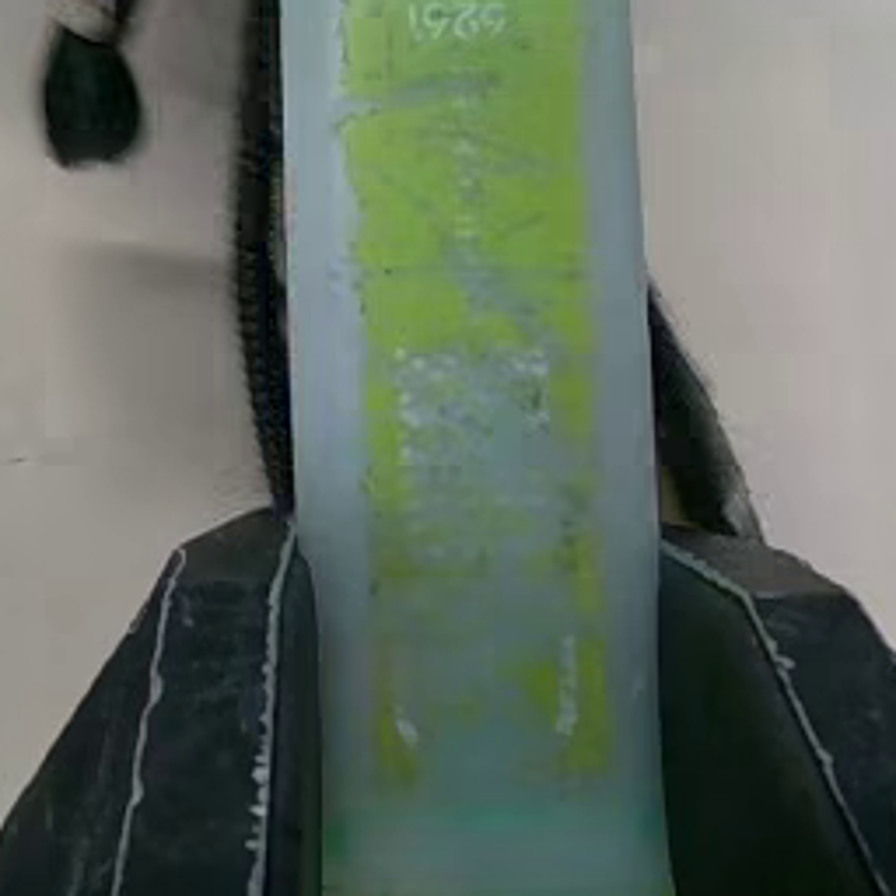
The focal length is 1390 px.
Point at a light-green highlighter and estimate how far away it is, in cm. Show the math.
Position in the image: (467, 267)
Edge pixels: (298, 525), (655, 511)
Size in the image = sqrt((655 - 298)^2 + (525 - 511)^2) = 357 px
Physical size ≈ 2.3 cm
Depth = focal length * physical size / size in the image = 1390 * 2.3 / 357 = 9.0 cm
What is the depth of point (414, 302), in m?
0.09
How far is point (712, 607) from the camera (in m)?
0.08
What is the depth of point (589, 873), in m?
0.09
